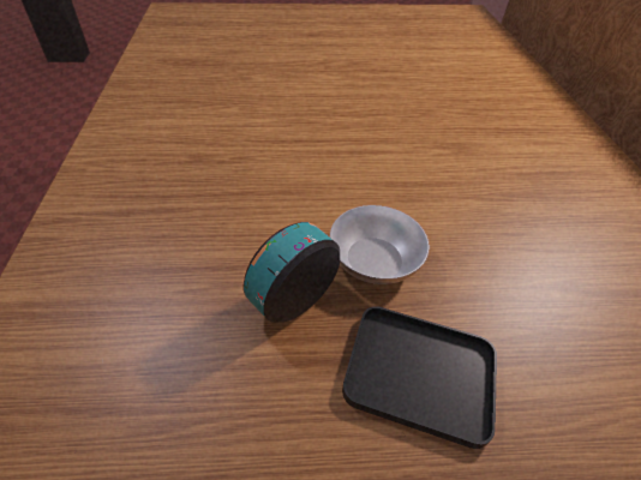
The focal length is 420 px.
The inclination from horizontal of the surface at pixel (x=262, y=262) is 41°.
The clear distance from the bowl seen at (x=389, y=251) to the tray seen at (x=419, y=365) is 21 millimetres.
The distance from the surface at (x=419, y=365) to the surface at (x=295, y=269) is 132 millimetres.
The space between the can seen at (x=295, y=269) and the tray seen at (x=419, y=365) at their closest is 38 millimetres.
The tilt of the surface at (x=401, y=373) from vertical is 90°.
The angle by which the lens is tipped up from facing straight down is 42°.
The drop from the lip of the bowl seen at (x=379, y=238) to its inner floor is 28 millimetres.
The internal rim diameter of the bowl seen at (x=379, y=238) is 92 millimetres.
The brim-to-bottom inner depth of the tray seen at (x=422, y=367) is 9 millimetres.
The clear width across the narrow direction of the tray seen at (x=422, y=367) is 85 millimetres.
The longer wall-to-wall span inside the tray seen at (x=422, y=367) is 109 millimetres.
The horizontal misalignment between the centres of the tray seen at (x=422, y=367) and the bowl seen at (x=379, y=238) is 121 millimetres.
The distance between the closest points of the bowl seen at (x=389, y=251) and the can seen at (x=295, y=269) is 6 millimetres.
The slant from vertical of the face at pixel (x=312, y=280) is 0°.
